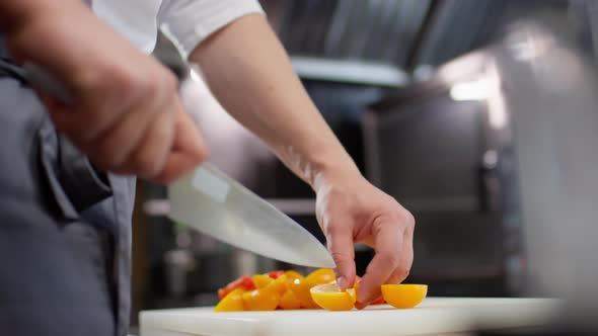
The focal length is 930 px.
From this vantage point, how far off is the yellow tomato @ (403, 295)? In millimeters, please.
Approximately 827 mm

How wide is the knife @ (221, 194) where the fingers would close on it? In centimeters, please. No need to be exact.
Approximately 5 cm

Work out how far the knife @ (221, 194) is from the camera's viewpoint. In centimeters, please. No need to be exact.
Approximately 70 cm

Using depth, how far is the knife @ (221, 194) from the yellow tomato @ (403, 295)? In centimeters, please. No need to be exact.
Approximately 22 cm

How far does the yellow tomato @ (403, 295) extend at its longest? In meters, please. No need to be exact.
Approximately 0.04 m

